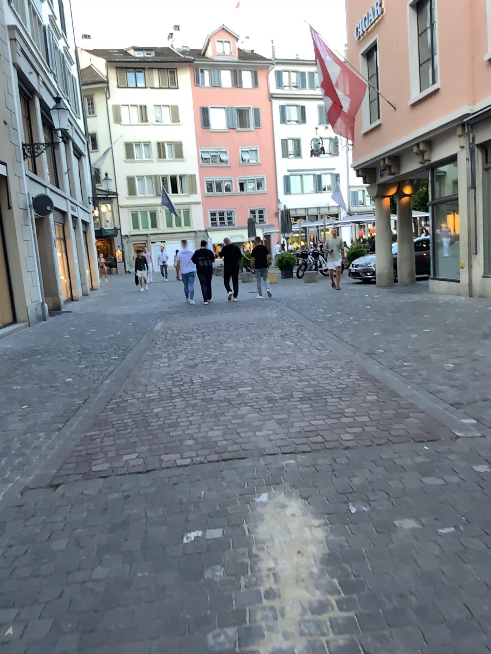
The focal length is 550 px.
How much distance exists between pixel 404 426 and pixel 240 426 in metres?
1.14

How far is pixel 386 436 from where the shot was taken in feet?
11.5

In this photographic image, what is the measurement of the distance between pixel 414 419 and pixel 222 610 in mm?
2314

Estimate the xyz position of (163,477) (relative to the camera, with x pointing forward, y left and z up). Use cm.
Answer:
(314, 46, -91)

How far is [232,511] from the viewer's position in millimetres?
2645

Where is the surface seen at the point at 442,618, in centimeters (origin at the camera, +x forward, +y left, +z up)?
(178, -65, -98)

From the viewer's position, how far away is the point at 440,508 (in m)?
2.50

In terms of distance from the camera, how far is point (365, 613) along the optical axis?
183 cm

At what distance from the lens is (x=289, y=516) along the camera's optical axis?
2.54 m

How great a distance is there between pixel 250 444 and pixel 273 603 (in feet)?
5.44

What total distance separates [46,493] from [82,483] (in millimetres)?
202

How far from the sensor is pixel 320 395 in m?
4.60

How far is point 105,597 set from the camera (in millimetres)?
2066

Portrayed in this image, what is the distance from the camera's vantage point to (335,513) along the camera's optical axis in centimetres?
253

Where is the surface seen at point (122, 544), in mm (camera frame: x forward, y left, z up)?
(2453, 547, -1010)

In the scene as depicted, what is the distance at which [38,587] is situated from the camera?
2.19m
